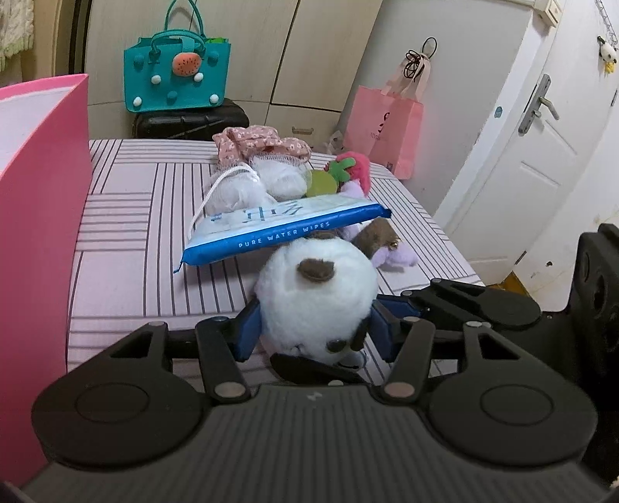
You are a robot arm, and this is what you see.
The round white plush toy located at 315,293 is how far from the camera? A rough figure will do. Answer in a sentence. -> It's about 130mm away.
Is the blue wipes pack located at 286,228 located more distant from the camera compared to the striped table located at 127,240? -> No
From where this photo was taken, how far away is the floral cloth located at 263,141? A rough figure will do. Answer in a sentence. -> The floral cloth located at 263,141 sits about 240mm away.
